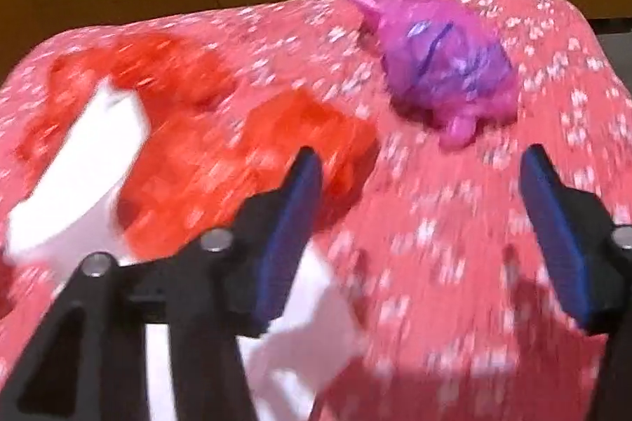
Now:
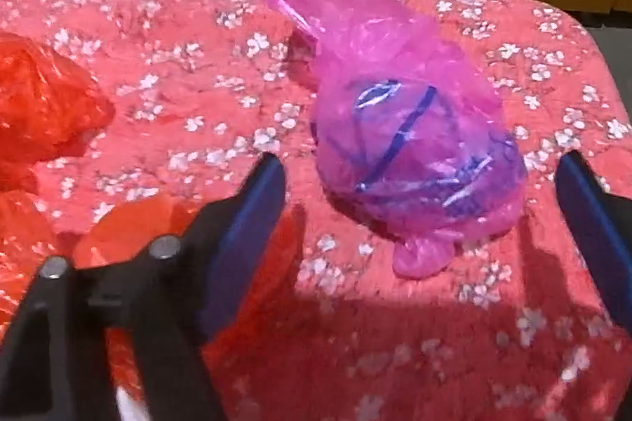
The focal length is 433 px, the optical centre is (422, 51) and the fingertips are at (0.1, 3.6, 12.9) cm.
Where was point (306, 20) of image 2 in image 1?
[375, 4]
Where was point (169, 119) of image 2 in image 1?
[280, 83]
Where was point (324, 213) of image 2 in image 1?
[393, 119]
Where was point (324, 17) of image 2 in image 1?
[385, 3]
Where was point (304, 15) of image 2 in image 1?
[372, 0]
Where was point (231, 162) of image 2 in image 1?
[328, 100]
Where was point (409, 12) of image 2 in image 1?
out of view
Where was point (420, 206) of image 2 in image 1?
[451, 88]
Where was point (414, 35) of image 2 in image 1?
[442, 7]
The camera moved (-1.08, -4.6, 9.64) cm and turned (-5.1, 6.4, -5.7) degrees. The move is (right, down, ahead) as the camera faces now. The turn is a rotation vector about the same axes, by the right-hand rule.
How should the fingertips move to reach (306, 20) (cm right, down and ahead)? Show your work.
In image 1: (375, 4)
Lens distortion: small
Without the rotation = (375, 4) rotated by (5.1, -6.4, 5.7) degrees = (331, -44)
Parallax in y = -44 − 20 = -64 px
Pixels from centre = -44 − 51 = -95 px
Depth = (focal length × move down − pixels from centre × move ahead) / parallax = (433 × (-4.6) − (-95) × 9.64) / (-64) = (-1991.8 − (-915.8)) / (-64) = -1076 / (-64) = 16.8 cm
Right of the camera = (x − centre x) × depth / focal length = (306 − 422) × 16.8 / 433 = -4.5 cm
Down from the camera = (y − centre y) × depth / focal length = (20 − 51) × 16.8 / 433 = -1.2 cm
Offset = (right, down, depth) − fingertips = (-4.5, -1.2, 16.8) − (0.1, 3.6, 12.9) = (-4.6, -4.8, 3.9) cm
Would closing now pinch that exact spot? no
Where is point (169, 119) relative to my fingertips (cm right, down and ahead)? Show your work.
In image 1: (280, 83)
Lens distortion: too large to triangulate
Estimated depth ≈ 17.1 cm
Right of the camera ≈ -11.6 cm
Down from the camera ≈ 3.1 cm
Offset = (right, down, depth) − fingertips = (-11.6, 3.1, 17.1) − (0.1, 3.6, 12.9) = (-11.7, -0.5, 4.2) cm
Would closing now pinch that exact spot? no
